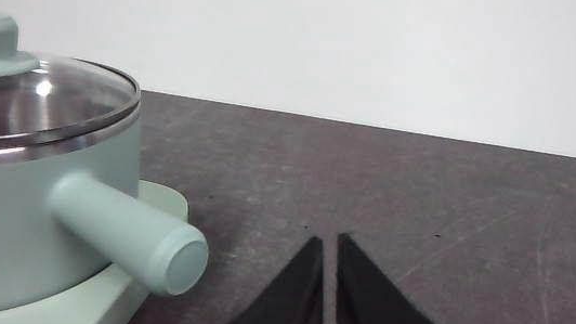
Along the line the hand is pointing, how far ahead of the fingertips does the steamer at pixel 27,223 lie? Tell me briefly. Still 102 mm.
Should the end effector go left or right so it's aligned with the steamer at pixel 27,223? Tell me briefly. Looks like left.
